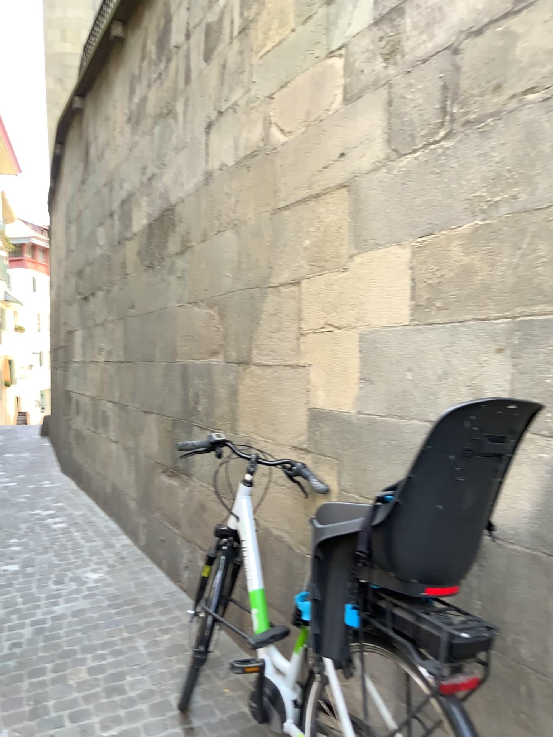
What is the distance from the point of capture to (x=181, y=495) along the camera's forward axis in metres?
3.66

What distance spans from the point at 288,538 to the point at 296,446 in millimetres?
389

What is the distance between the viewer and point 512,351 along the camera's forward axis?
1.59 meters

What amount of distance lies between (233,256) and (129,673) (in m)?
2.00

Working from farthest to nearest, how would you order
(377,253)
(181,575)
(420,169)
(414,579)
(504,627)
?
(181,575) > (377,253) > (420,169) > (504,627) > (414,579)

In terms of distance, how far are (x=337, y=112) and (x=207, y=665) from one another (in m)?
2.38

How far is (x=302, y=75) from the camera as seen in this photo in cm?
250

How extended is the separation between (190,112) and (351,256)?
76.7 inches

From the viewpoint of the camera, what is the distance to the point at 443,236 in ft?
5.93

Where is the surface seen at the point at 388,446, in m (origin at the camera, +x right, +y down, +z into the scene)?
(0.37, 0.26, 2.02)

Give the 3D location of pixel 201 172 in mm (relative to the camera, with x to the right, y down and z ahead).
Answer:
(-429, -1093, 3445)

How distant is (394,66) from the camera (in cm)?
201

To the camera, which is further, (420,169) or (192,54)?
(192,54)

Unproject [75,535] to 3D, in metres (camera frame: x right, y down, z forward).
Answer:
(-1.61, 1.34, 4.84)

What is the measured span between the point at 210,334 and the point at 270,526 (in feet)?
3.77

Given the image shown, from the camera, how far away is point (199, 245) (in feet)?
11.5

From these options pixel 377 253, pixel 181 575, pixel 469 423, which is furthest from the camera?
pixel 181 575

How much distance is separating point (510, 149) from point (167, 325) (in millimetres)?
2738

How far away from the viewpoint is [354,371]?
85.4 inches

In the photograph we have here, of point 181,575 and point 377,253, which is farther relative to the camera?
point 181,575

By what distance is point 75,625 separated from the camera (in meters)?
3.21

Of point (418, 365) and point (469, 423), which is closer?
point (469, 423)

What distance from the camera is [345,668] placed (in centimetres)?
162
